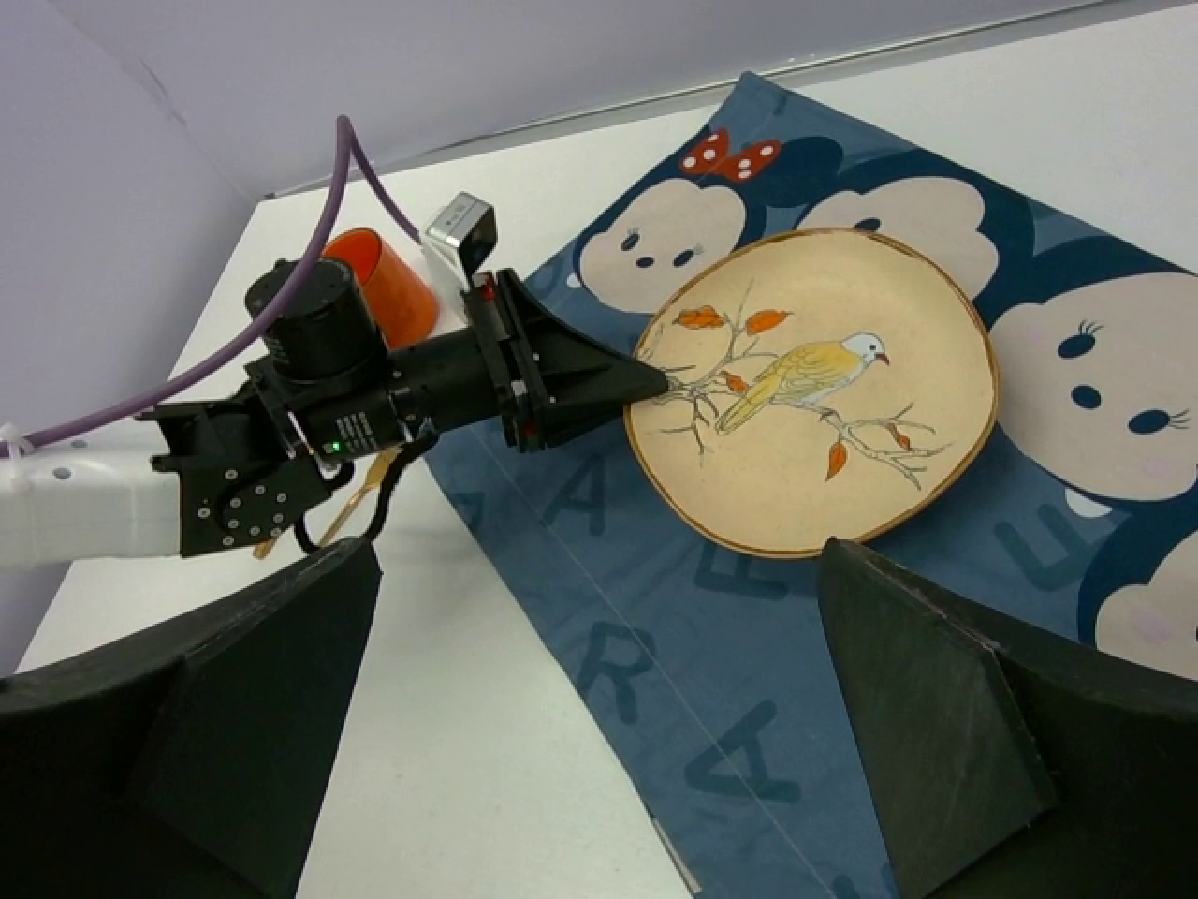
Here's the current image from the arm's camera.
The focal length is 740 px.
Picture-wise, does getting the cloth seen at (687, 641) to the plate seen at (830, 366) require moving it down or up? Up
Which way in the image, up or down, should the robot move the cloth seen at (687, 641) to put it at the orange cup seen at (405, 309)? Up
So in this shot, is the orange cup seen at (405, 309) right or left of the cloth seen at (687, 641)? Left
